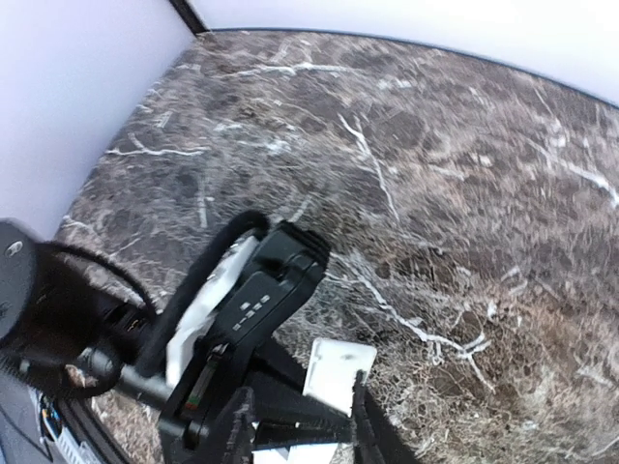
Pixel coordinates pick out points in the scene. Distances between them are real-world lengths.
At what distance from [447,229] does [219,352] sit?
25.5 cm

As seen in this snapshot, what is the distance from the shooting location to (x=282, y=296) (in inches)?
4.48

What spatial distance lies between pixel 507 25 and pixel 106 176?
70.6 cm

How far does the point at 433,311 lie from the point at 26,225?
742 millimetres

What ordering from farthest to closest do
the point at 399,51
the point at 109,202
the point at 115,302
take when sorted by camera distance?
the point at 109,202, the point at 399,51, the point at 115,302

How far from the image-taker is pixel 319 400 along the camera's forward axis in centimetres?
15.7

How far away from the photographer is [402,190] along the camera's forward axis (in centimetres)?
34.6

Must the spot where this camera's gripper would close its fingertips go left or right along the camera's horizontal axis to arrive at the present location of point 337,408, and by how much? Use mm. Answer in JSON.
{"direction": "right", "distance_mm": 19}

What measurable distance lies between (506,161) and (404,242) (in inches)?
6.03

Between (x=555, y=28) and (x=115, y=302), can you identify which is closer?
(x=115, y=302)

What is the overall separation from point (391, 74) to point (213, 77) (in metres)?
0.324

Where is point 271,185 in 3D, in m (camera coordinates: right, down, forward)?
(-0.036, -0.059, 0.407)

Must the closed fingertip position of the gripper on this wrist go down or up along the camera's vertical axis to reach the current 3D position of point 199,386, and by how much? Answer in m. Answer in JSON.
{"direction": "down", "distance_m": 0.019}

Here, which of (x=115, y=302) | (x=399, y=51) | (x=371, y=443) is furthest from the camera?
(x=399, y=51)

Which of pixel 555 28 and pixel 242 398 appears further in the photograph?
pixel 555 28

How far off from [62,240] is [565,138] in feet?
2.726

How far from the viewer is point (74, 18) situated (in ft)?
1.494

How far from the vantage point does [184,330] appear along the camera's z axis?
137 mm

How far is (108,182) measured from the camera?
54.1 centimetres

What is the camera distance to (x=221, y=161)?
45.2cm

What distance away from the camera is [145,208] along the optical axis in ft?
1.554

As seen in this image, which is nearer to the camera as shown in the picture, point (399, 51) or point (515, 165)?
point (515, 165)

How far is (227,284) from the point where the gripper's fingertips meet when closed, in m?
0.049

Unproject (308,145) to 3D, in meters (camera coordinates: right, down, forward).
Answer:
(0.010, -0.111, 0.413)

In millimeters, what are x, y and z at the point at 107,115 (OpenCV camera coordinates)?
(-417, -254, 605)

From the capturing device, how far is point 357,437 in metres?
0.079

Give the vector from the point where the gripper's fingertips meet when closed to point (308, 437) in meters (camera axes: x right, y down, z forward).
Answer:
(0.004, 0.065, 0.072)
